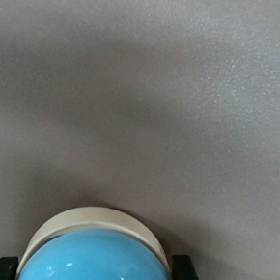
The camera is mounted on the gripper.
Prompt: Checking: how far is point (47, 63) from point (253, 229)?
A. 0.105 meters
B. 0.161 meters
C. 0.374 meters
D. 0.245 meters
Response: A

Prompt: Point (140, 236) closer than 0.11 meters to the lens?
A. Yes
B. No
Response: B

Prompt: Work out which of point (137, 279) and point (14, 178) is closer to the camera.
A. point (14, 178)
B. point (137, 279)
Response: B

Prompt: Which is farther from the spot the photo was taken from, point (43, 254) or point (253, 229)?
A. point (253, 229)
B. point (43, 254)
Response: A

